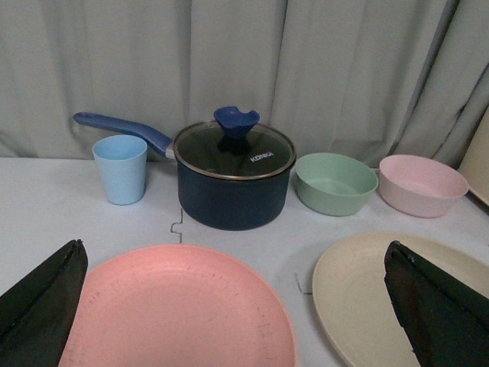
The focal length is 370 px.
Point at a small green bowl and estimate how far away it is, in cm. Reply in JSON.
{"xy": [335, 184], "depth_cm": 59.4}
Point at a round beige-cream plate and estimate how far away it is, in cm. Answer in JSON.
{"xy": [336, 280], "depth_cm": 40.9}
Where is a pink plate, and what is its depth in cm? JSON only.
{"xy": [173, 313], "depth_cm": 38.7}
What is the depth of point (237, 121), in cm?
48.2
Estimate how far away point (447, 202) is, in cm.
50.8
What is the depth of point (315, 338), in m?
0.365
